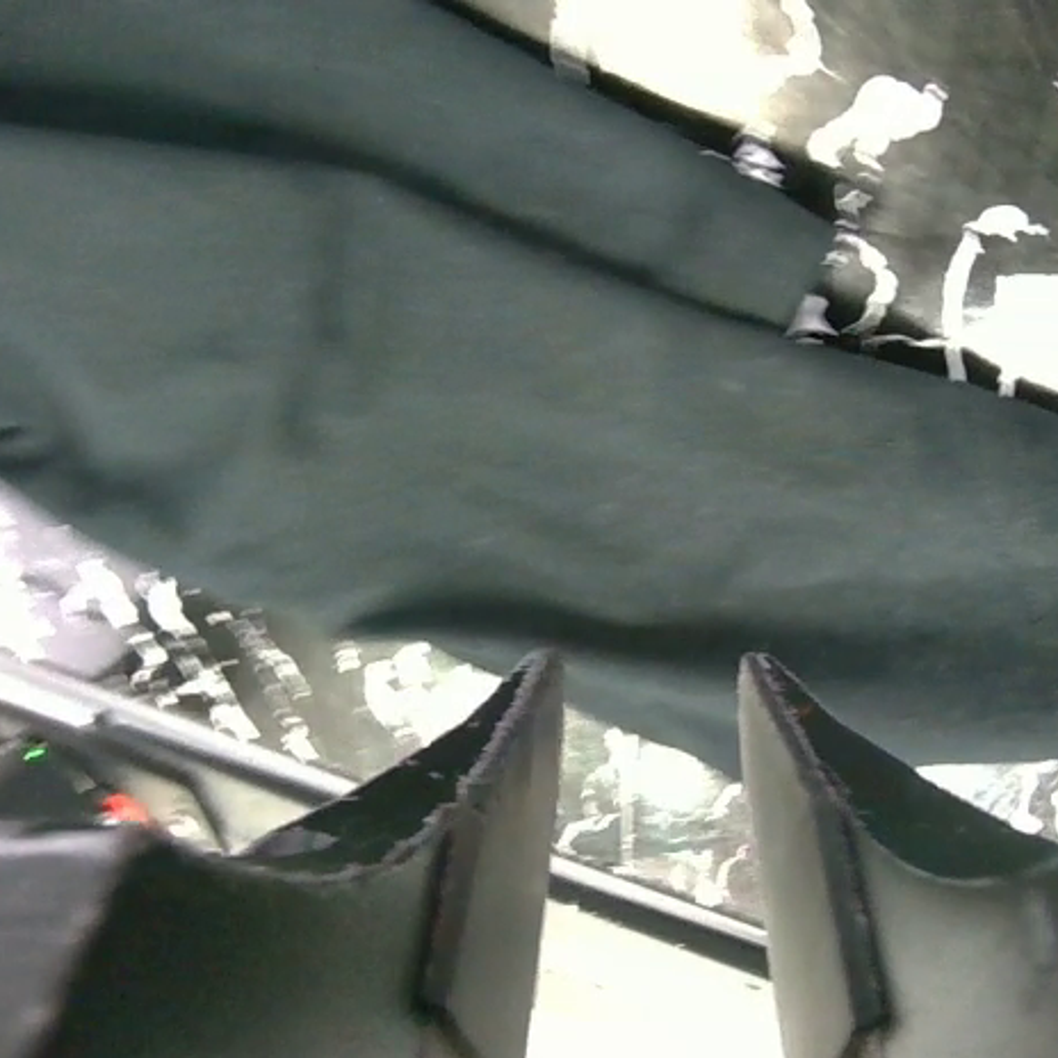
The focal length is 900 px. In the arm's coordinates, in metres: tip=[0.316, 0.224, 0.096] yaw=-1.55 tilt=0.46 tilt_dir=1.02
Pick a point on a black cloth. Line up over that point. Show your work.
Black cloth: at (363, 324)
Where the gripper would land: (767, 476)
Gap right in the image ≈ -0.100 m
Gap up in the image ≈ 0.024 m
Image right, in the arm's axes = (cos(yaw), sin(yaw)) = (cos(-1.55), sin(-1.55)) = (0.021, -1.000)
Image up, in the arm's axes = (-sin(yaw), cos(yaw)) = (1.000, 0.021)
Move = gap right * image right + gap up * image up = -0.100 * (0.021, -1.000) + 0.024 * (1.000, 0.021) = (0.022, 0.101) m
Goal = tip + move = (0.316, 0.224) + (0.022, 0.101) = (0.338, 0.325) m
Distance to move = sqrt(0.022^2 + 0.101^2) = 0.103 m
Already lined up (within 0.02 m)? 0.103 >= 0.02, so no
